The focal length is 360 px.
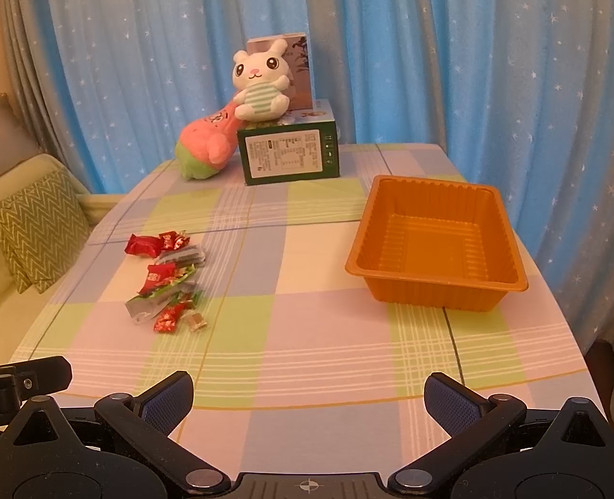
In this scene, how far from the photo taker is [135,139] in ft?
4.271

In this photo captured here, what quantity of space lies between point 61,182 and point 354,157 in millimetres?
1193

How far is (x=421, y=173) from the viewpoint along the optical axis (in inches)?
29.87

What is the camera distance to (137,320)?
0.458 m

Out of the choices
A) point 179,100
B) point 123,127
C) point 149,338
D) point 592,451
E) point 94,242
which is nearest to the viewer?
point 592,451

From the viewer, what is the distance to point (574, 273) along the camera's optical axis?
102.1cm

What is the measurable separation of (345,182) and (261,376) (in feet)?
1.580

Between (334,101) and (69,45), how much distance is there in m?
1.152

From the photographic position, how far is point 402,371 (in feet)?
1.175

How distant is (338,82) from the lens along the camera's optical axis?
0.885 metres

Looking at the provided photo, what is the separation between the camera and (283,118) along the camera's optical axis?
74.2cm

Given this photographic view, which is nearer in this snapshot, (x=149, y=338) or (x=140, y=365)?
(x=140, y=365)

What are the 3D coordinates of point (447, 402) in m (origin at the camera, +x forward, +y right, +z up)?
(0.102, 0.046, -0.048)

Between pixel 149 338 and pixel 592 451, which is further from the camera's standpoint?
pixel 149 338

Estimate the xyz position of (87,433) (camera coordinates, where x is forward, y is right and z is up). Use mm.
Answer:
(70, -57, -45)

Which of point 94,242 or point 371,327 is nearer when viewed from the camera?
point 371,327

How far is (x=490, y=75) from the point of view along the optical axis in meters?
0.816

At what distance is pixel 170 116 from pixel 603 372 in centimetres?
194.6

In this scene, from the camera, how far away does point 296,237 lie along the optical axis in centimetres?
59.0

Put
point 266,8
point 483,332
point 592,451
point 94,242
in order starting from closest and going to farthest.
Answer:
point 592,451
point 483,332
point 94,242
point 266,8

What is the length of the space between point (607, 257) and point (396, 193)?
91.2 cm

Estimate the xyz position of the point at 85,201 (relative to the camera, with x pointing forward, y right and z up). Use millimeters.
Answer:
(1349, -962, 234)

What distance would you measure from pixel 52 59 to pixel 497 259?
175.7cm
